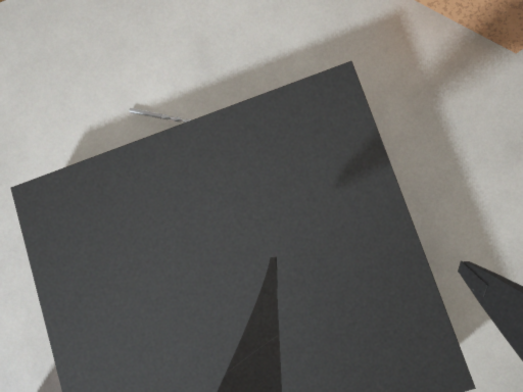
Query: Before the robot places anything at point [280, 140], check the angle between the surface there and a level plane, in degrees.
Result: 0°
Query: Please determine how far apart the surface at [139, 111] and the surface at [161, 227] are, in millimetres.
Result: 85 millimetres
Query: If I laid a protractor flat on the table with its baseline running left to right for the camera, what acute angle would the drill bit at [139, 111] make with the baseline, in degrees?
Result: 12°
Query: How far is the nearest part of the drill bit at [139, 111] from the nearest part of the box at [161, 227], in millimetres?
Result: 6 millimetres
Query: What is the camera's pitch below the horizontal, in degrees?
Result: 83°
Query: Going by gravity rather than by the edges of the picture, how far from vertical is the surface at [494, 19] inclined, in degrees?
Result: 0°
